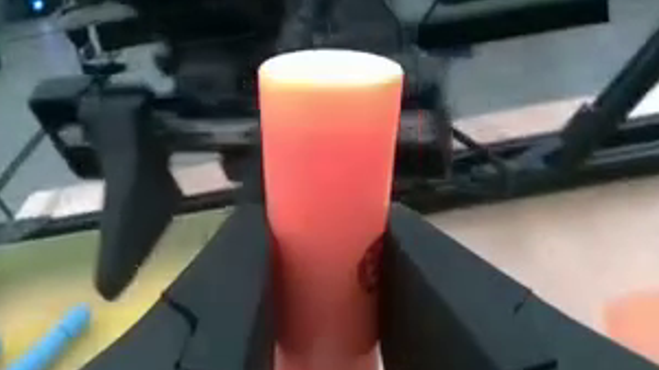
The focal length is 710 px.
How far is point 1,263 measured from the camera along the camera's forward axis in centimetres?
54.4

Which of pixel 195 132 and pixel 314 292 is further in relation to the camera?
pixel 195 132

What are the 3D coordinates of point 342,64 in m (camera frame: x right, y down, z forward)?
(0.002, -0.016, 0.093)

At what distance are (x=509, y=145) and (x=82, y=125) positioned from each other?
1.426 feet

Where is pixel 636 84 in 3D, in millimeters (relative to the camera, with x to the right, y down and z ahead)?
(234, -79, 568)

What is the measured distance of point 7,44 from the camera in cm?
490.6

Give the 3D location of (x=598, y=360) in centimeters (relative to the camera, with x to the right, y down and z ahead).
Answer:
(2.3, 1.5, 6.6)

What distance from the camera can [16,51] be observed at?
4.80 metres

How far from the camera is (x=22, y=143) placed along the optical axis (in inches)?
128.69

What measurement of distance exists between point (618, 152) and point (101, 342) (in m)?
0.43

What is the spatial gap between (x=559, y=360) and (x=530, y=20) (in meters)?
0.90

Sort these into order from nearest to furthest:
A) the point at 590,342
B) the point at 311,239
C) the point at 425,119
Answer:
the point at 590,342, the point at 311,239, the point at 425,119

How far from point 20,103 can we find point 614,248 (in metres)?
3.88

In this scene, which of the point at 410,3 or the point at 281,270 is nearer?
the point at 281,270

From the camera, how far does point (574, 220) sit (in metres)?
0.56

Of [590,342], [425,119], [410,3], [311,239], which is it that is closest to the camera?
[590,342]

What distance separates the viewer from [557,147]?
599 mm

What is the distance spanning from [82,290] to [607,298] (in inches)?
14.91

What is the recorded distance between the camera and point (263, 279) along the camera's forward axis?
82 mm

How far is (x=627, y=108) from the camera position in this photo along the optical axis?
0.58 metres

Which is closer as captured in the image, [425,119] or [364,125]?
[364,125]

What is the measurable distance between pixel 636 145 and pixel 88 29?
69.7cm

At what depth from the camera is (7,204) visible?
8.974 feet
